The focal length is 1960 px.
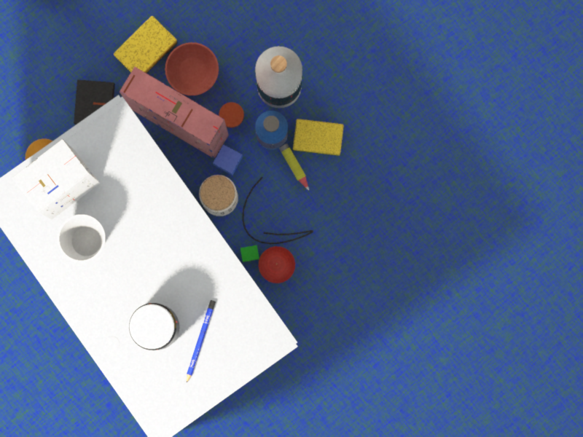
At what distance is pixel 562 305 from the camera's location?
3877mm

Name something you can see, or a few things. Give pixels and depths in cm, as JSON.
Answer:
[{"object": "pencil", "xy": [200, 339], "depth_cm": 326.0}, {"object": "cube", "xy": [227, 159], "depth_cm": 385.2}]

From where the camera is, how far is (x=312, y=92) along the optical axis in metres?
3.90

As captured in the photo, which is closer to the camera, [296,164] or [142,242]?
[142,242]

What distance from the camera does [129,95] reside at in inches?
142.91

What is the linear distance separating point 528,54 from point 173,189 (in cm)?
95.9

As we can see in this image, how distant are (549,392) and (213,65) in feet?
3.04

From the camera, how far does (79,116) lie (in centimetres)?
387.0

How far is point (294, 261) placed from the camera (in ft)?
12.60

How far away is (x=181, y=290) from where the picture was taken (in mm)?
3275

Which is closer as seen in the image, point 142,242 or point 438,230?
point 142,242

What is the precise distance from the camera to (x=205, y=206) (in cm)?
377.4

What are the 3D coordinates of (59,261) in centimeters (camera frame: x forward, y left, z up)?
(327.7, 38.8, -7.3)

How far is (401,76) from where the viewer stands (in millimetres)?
3907

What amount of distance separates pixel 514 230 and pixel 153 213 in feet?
2.97

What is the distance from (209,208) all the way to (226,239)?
5.17 inches

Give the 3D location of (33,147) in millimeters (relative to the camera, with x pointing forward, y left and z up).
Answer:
(3836, 506, 139)
